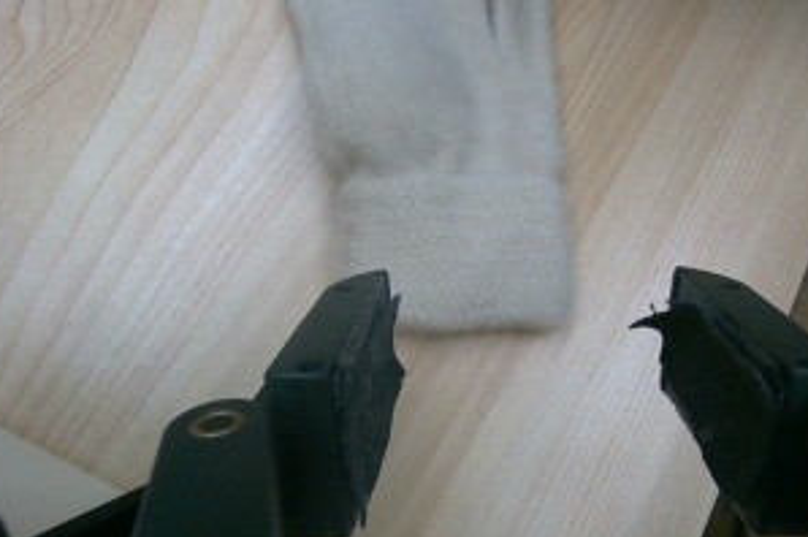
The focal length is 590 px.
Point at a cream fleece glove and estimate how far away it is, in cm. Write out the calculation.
Pixel: (432, 90)
Opposite edges: (334, 171), (561, 152)
Size in pixels = √((561 - 334)² + (171 - 152)²) = 228 px
Real size ≈ 8.0 cm
Distance from the camera = focal length × real size / size in pixels = 590 × 8.0 / 228 = 20.7 cm
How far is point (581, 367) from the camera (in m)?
0.204
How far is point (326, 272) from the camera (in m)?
0.194
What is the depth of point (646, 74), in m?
0.236
